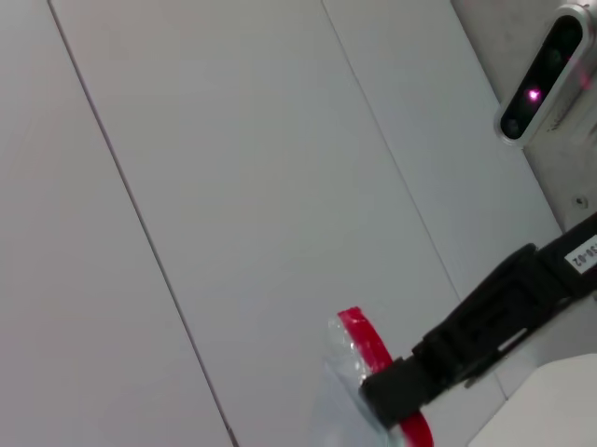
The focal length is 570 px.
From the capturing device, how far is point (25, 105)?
0.42 metres

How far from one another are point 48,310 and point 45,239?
51mm

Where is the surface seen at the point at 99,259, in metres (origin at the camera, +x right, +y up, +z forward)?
(-0.145, -0.025, 0.428)

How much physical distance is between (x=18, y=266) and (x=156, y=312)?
10.5cm

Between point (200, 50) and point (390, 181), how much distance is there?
0.27 metres

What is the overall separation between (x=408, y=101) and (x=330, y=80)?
0.447ft

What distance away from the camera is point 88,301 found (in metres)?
0.41

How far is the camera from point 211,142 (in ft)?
1.71

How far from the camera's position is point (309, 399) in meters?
0.52

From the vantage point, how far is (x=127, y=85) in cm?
48.3

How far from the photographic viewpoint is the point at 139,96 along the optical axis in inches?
19.18

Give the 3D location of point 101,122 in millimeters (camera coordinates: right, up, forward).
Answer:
(-153, 83, 459)

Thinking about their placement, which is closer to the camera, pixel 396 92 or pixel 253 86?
pixel 253 86

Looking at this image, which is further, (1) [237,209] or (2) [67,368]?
(1) [237,209]

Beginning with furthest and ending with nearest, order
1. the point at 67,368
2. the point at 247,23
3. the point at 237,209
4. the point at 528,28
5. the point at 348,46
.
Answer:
the point at 528,28, the point at 348,46, the point at 247,23, the point at 237,209, the point at 67,368

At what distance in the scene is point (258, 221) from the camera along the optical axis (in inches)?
21.01

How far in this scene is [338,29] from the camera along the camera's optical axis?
68.6 cm
